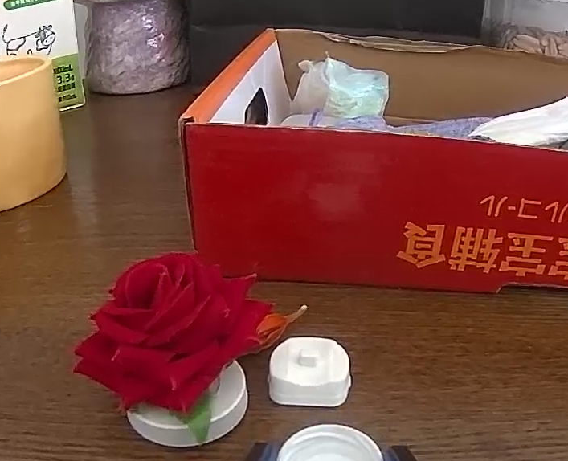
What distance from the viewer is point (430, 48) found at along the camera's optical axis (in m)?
0.415

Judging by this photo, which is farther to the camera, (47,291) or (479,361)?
(47,291)

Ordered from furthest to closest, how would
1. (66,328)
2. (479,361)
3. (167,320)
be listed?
(66,328) > (479,361) > (167,320)

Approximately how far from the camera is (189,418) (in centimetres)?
16.8

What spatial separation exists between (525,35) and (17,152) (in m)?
0.424

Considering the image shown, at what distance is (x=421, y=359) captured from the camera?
0.698 ft

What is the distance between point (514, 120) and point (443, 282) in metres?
0.093

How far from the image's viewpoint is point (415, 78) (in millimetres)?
427

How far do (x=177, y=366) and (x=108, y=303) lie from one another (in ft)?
0.103

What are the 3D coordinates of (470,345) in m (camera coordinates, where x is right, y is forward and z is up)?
(0.071, 0.219, -0.043)

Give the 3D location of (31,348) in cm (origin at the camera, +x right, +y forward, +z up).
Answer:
(-10.1, 22.2, -4.4)

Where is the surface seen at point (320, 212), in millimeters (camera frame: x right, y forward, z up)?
(14, 239, 7)

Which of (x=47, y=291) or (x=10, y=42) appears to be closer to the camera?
(x=47, y=291)

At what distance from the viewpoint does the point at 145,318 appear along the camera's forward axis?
0.171m

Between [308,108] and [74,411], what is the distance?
0.253 m

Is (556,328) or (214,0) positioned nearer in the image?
(556,328)

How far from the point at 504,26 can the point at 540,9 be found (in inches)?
1.52

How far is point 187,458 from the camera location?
0.173 meters

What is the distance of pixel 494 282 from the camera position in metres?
0.245

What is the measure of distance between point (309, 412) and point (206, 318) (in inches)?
1.91

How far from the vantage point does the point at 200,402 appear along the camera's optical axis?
0.564ft

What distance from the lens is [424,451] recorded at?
17.4 cm

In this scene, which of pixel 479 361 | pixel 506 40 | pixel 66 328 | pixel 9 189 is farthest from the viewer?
pixel 506 40
